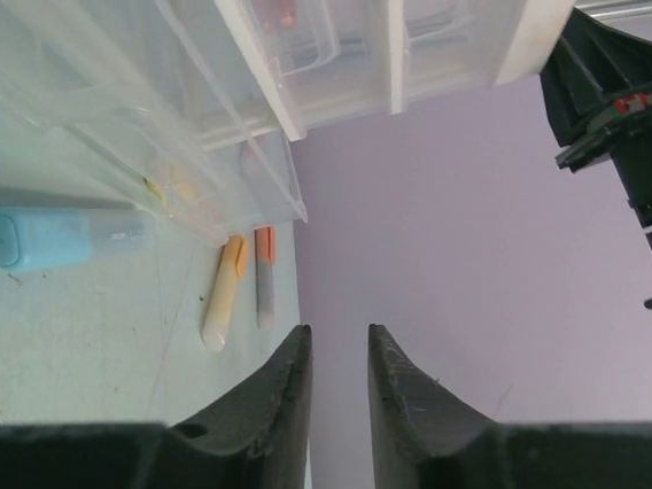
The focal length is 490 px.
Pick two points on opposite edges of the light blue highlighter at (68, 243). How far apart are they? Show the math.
True size: about 2.3 cm
Edge pixels: (68, 209), (68, 264)
Apparent size = 264 - 209 = 55 px
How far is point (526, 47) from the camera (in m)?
0.26
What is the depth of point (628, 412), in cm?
72.3
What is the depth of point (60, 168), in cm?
22.6
